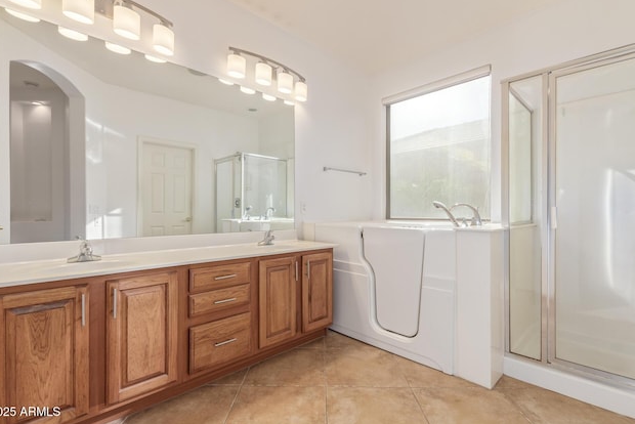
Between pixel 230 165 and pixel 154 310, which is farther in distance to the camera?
pixel 230 165

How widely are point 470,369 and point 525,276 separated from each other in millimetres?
743

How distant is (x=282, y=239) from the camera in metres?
2.64

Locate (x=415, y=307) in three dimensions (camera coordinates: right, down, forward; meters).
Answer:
(0.70, 0.68, 2.08)

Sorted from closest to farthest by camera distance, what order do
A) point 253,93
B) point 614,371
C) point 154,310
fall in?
1. point 154,310
2. point 614,371
3. point 253,93

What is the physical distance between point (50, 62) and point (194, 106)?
0.76 m

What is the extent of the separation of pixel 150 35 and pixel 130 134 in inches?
25.9

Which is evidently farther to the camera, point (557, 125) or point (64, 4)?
point (557, 125)

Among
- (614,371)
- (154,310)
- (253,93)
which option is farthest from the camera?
(253,93)

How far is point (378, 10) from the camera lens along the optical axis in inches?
91.8

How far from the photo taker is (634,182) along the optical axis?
195 cm

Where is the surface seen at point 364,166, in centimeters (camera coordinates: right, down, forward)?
(54, -53, 341)

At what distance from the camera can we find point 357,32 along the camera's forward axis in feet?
8.60

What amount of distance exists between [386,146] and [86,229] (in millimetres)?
2889

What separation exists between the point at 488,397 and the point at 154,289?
193cm

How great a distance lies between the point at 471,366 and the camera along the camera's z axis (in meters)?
1.83

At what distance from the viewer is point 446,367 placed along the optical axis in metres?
1.92

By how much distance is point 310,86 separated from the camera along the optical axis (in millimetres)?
2848

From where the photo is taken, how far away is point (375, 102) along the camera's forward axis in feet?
11.3

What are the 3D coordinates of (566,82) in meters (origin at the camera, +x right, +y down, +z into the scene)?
(1.63, -0.84, 1.92)

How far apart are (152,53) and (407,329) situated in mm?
2559

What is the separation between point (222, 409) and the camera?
1.54m

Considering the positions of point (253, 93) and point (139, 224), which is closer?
point (139, 224)
